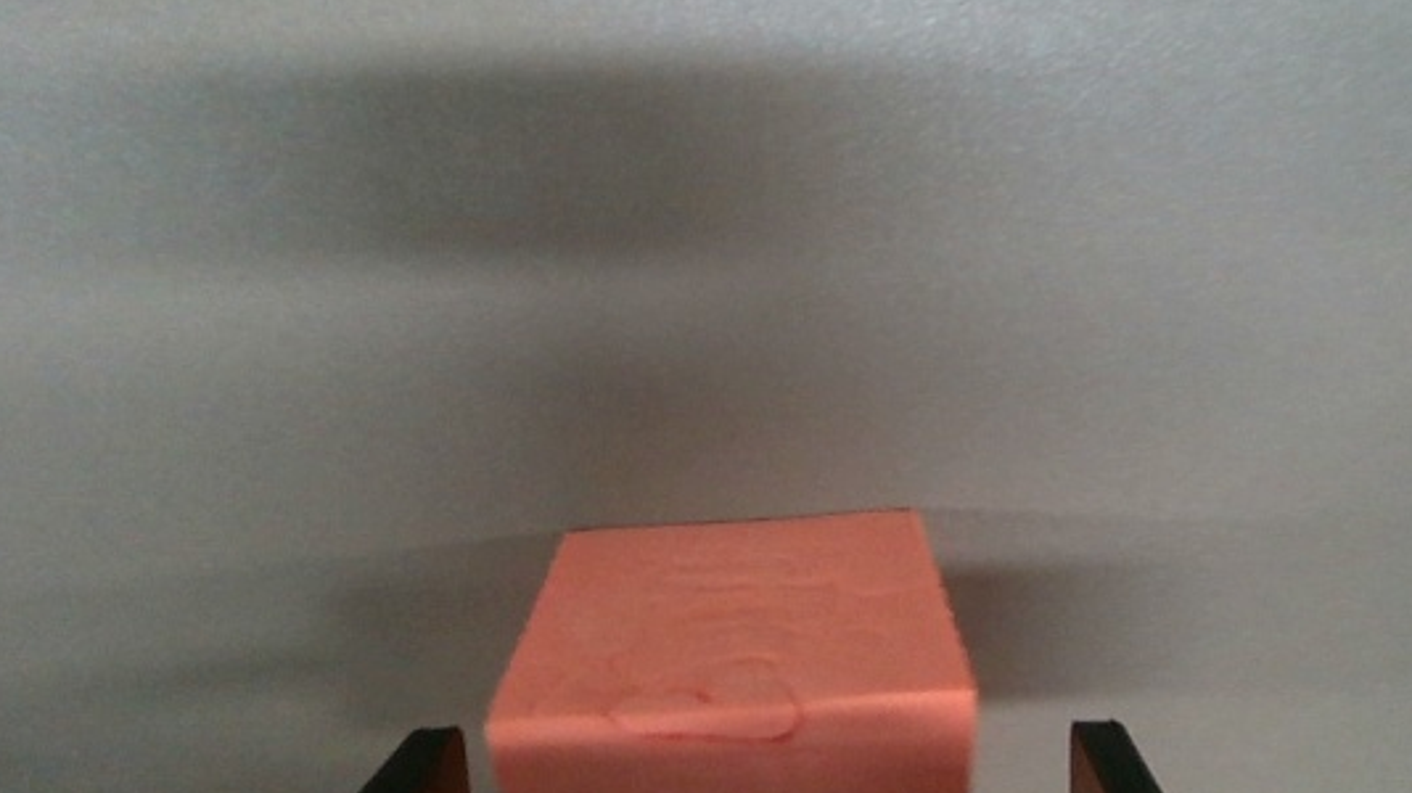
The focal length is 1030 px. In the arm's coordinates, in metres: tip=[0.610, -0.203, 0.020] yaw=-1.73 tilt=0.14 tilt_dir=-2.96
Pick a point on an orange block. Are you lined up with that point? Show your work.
Orange block: at (731, 728)
Where the gripper would land: (772, 741)
Offset right in the picture ≈ -0.004 m
Offset up in the picture ≈ 0.025 m
Picture right, in the arm's axes = (cos(yaw), sin(yaw)) = (cos(-1.73), sin(-1.73)) = (-0.159, -0.987)
Picture up, in the arm's axes = (-sin(yaw), cos(yaw)) = (0.987, -0.159)
Move = offset right × picture right + offset up × picture up = -0.004 × (-0.159, -0.987) + 0.025 × (0.987, -0.159) = (0.025, 0.000) m
Goal = tip + move = (0.610, -0.203) + (0.025, 0.000) = (0.635, -0.203) m
Distance to move = √(0.025² + 0.000²) = 0.025 m
Lined up (within 0.02 m)? 0.025 ≥ 0.02, so no
